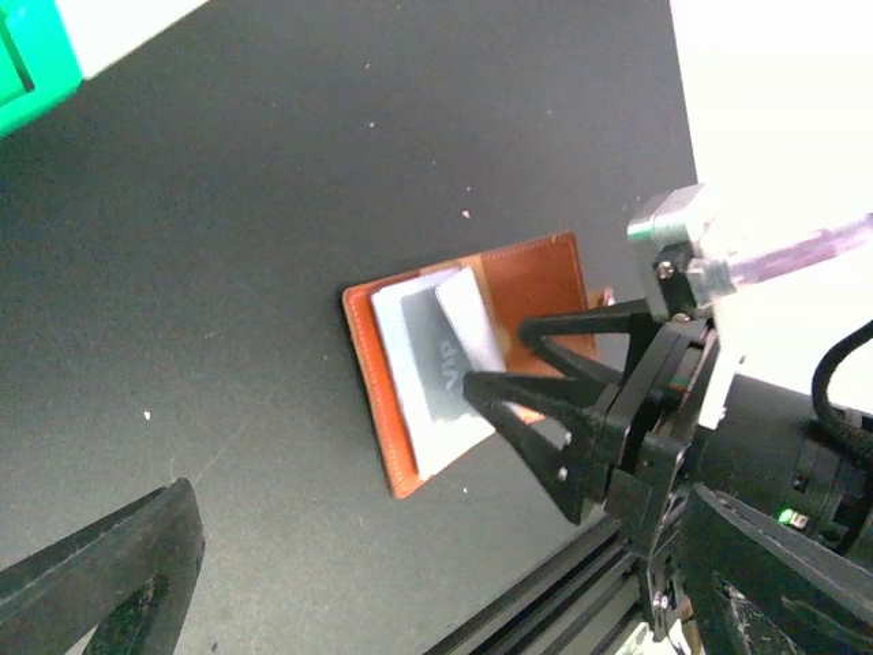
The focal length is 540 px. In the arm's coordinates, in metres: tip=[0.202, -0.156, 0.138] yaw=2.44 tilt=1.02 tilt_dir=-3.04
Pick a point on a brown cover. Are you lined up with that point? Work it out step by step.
Brown cover: at (532, 279)
Going straight down, the gripper lands at: (156, 480)
Gap right in the image ≈ 0.168 m
Gap up in the image ≈ 0.103 m
Image right, in the arm's axes = (cos(yaw), sin(yaw)) = (cos(2.44), sin(2.44)) = (-0.764, 0.645)
Image up, in the arm's axes = (-sin(yaw), cos(yaw)) = (-0.645, -0.764)
Move = gap right · image right + gap up · image up = 0.168 · (-0.764, 0.645) + 0.103 · (-0.645, -0.764) = (-0.195, 0.030) m
Goal = tip + move = (0.202, -0.156) + (-0.195, 0.030) = (0.007, -0.126) m
Distance to move = √((-0.195)² + 0.030²) = 0.197 m
Lined up (within 0.02 m)? 0.197 ≥ 0.02, so no
